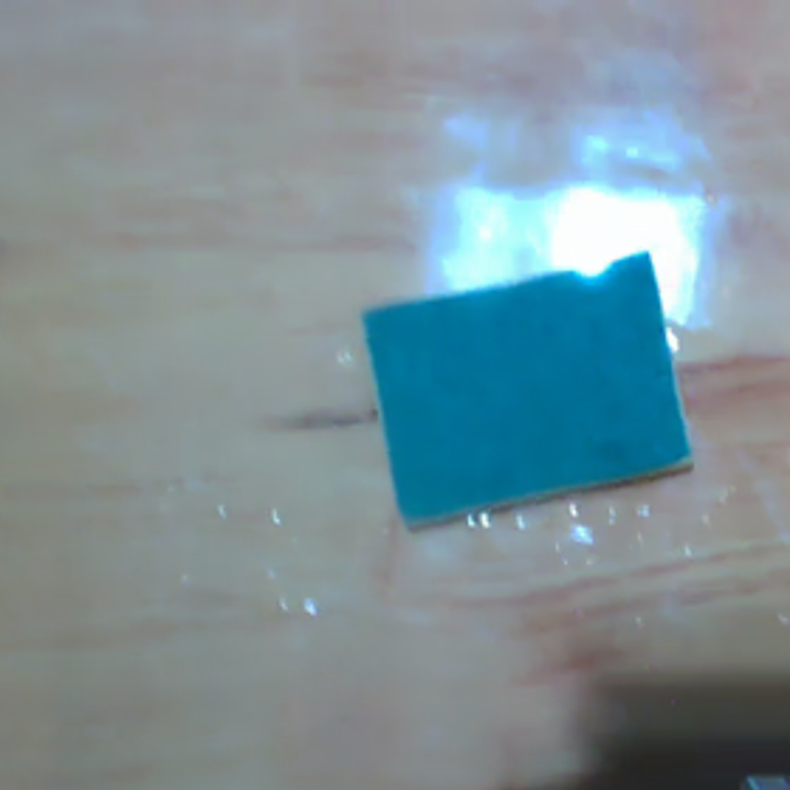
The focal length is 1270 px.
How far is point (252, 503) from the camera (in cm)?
42.8
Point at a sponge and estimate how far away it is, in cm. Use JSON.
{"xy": [531, 404], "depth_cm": 40.1}
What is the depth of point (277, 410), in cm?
42.6
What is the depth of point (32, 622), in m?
0.431
